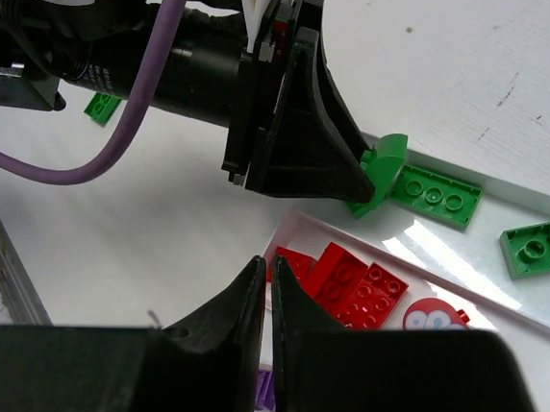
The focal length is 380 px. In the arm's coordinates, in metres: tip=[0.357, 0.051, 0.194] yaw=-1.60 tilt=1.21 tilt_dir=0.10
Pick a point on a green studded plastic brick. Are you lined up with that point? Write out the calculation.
Green studded plastic brick: at (533, 251)
Spot straight below the gripper: (348, 305)
Gap right in the image ≈ 0.133 m
Gap up in the image ≈ 0.032 m
Image right, in the arm's axes = (cos(yaw), sin(yaw)) = (cos(-1.60), sin(-1.60)) = (-0.029, -1.000)
Image up, in the arm's axes = (-sin(yaw), cos(yaw)) = (1.000, -0.029)
Move = gap right × image right + gap up × image up = 0.133 × (-0.029, -1.000) + 0.032 × (1.000, -0.029) = (0.028, -0.134) m
Goal = tip + move = (0.357, 0.051) + (0.028, -0.134) = (0.385, -0.083) m
Length of the move = √(0.028² + (-0.134)²) = 0.137 m
Lined up (within 0.02 m)? 0.137 ≥ 0.02, so no
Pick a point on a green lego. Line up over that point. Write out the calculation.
Green lego: at (382, 162)
Spot straight below the gripper: (348, 305)
Gap right in the image ≈ 0.041 m
Gap up in the image ≈ 0.085 m
Image right, in the arm's axes = (cos(yaw), sin(yaw)) = (cos(-1.60), sin(-1.60)) = (-0.029, -1.000)
Image up, in the arm's axes = (-sin(yaw), cos(yaw)) = (1.000, -0.029)
Move = gap right × image right + gap up × image up = 0.041 × (-0.029, -1.000) + 0.085 × (1.000, -0.029) = (0.084, -0.043) m
Goal = tip + move = (0.357, 0.051) + (0.084, -0.043) = (0.441, 0.008) m
Length of the move = √(0.084² + (-0.043)²) = 0.094 m
Already lined up (within 0.02 m)? 0.094 ≥ 0.02, so no
